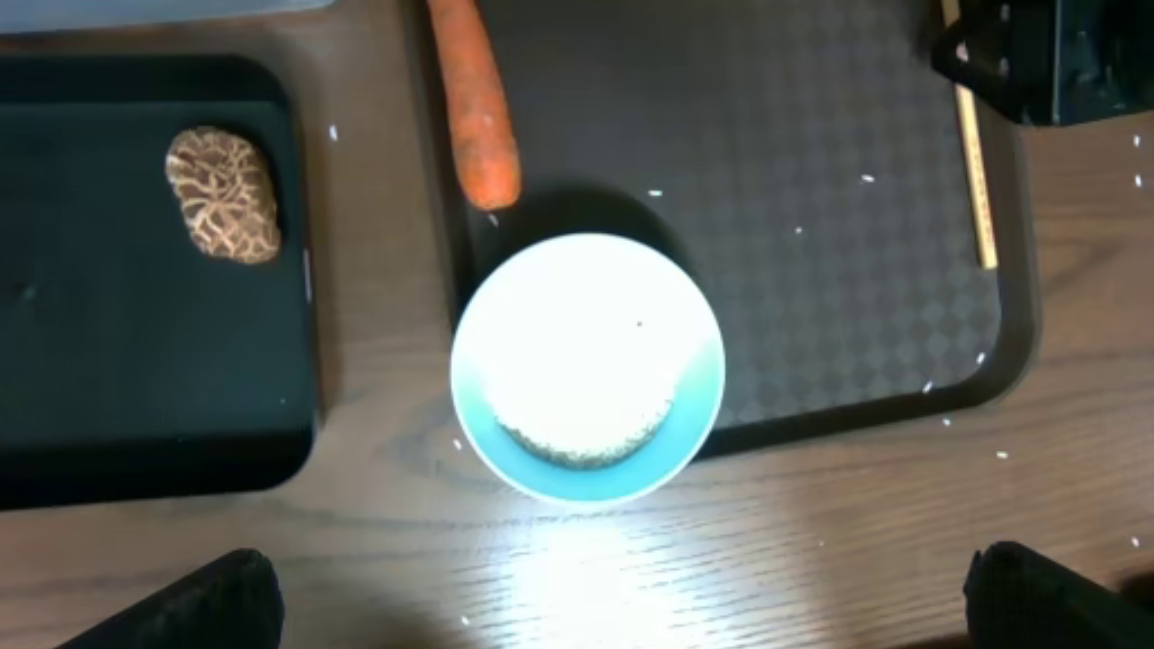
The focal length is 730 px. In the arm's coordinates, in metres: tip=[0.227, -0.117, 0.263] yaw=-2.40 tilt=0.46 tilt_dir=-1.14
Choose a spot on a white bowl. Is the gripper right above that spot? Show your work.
White bowl: pixel (587, 367)
Spot straight below the gripper: (542, 383)
Offset right in the picture: about 0.022 m
Offset up in the picture: about 0.007 m
Picture right, in the arm's axes = (cos(yaw), sin(yaw)) = (cos(-2.40), sin(-2.40)) = (-0.737, -0.675)
Picture up, in the arm's axes = (-sin(yaw), cos(yaw)) = (0.675, -0.737)
Move = offset right * picture right + offset up * picture up = 0.022 * (-0.737, -0.675) + 0.007 * (0.675, -0.737) = (-0.011, -0.020) m
Goal = tip + move = (0.227, -0.117) + (-0.011, -0.020) = (0.216, -0.137) m
Distance to move = sqrt((-0.011)^2 + (-0.020)^2) = 0.023 m
Lined up (within 0.02 m)? 0.023 >= 0.02, so no
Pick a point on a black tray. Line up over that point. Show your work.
Black tray: pixel (34, 369)
Spot straight below the gripper: (542, 383)
Offset right in the picture: about -0.233 m
Offset up in the picture: about 0.005 m
Picture right, in the arm's axes = (cos(yaw), sin(yaw)) = (cos(-2.40), sin(-2.40)) = (-0.737, -0.675)
Picture up, in the arm's axes = (-sin(yaw), cos(yaw)) = (0.675, -0.737)
Move = offset right * picture right + offset up * picture up = -0.233 * (-0.737, -0.675) + 0.005 * (0.675, -0.737) = (0.175, 0.154) m
Goal = tip + move = (0.227, -0.117) + (0.175, 0.154) = (0.402, 0.037) m
Distance to move = sqrt(0.175^2 + 0.154^2) = 0.233 m
Lined up to begin with (within 0.02 m)? 0.233 >= 0.02, so no
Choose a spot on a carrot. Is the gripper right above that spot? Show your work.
Carrot: pixel (472, 79)
Spot straight below the gripper: (542, 383)
Offset right in the picture: about -0.034 m
Offset up in the picture: about 0.139 m
Picture right, in the arm's axes = (cos(yaw), sin(yaw)) = (cos(-2.40), sin(-2.40)) = (-0.737, -0.675)
Picture up, in the arm's axes = (-sin(yaw), cos(yaw)) = (0.675, -0.737)
Move = offset right * picture right + offset up * picture up = -0.034 * (-0.737, -0.675) + 0.139 * (0.675, -0.737) = (0.119, -0.079) m
Goal = tip + move = (0.227, -0.117) + (0.119, -0.079) = (0.346, -0.196) m
Distance to move = sqrt(0.119^2 + (-0.079)^2) = 0.143 m
Lined up (within 0.02 m)? 0.143 >= 0.02, so no
